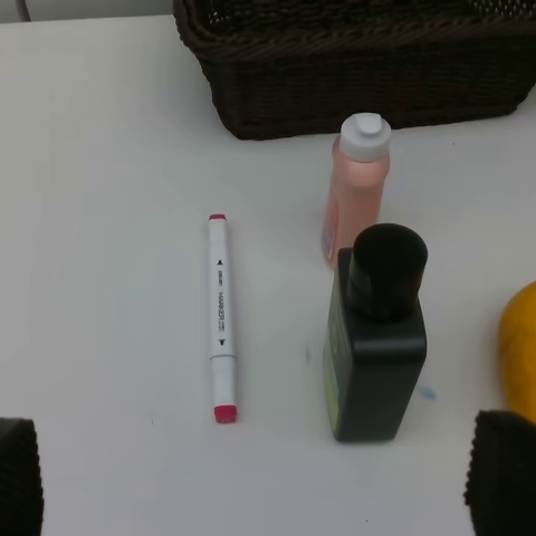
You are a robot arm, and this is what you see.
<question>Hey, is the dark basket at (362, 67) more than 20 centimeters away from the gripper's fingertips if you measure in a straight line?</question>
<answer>yes</answer>
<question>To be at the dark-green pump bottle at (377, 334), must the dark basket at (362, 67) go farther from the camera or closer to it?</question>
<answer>closer</answer>
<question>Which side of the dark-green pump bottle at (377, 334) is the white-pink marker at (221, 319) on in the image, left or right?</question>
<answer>left</answer>
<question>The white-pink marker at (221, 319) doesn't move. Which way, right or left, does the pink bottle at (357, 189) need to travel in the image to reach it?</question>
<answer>left</answer>
